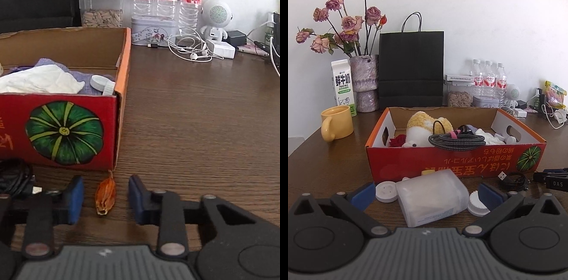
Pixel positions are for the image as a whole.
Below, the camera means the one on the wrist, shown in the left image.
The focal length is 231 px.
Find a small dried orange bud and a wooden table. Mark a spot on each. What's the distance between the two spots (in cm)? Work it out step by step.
Small dried orange bud: at (105, 194), depth ≈ 15.5 cm
Wooden table: at (213, 120), depth ≈ 25.0 cm
Gap across the image ≈ 13.7 cm
Depth gap = 25.0 - 15.5 = 9.5 cm
Total distance = √(gap across the image² + depth gap²) = √(13.7² + 9.5²) = 16.7 cm
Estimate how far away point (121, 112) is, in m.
0.17
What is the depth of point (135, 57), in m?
0.43
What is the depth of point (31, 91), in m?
0.21
